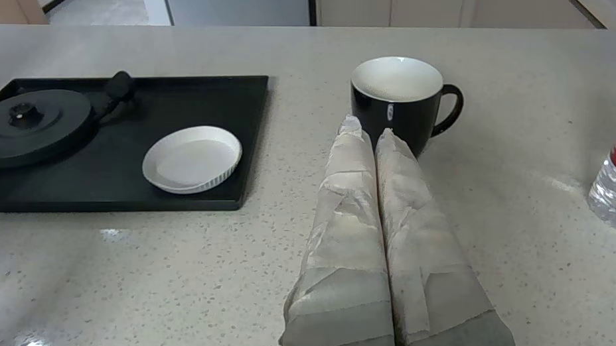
Say whether the spot at pixel (221,170) is located less than 30 cm from the camera that shot this. (Y/N)
Answer: N
is the spot at pixel (299,39) closer than 200 cm to the camera
(Y/N)
Answer: Y
What's the range from the camera to the spot at pixel (70,148)? Use centimetres. Tell me briefly.
Answer: 50.6 cm, roughly.
does the spot at pixel (447,56) exceed 30 cm in distance from the camera
(Y/N)
Answer: Y
Need depth of the spot at pixel (399,81) from the camera. Use centimetres. Tell me briefly.
Answer: Maybe 44.7 cm.
